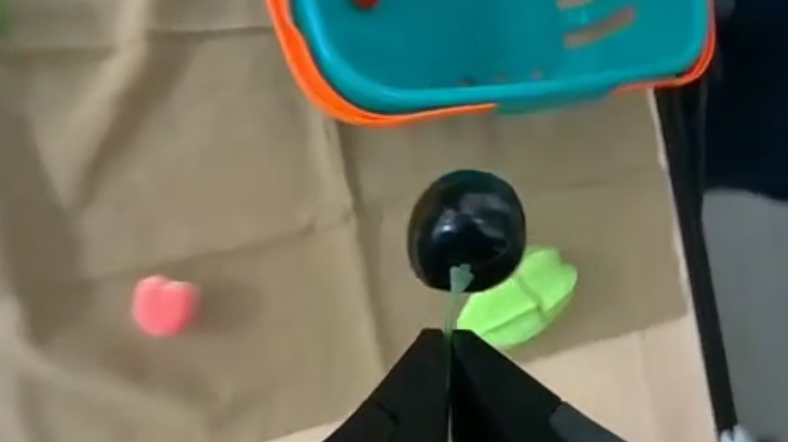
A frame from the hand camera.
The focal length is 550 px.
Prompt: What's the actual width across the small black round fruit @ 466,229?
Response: Around 23 millimeters

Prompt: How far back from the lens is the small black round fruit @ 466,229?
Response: Around 103 millimeters

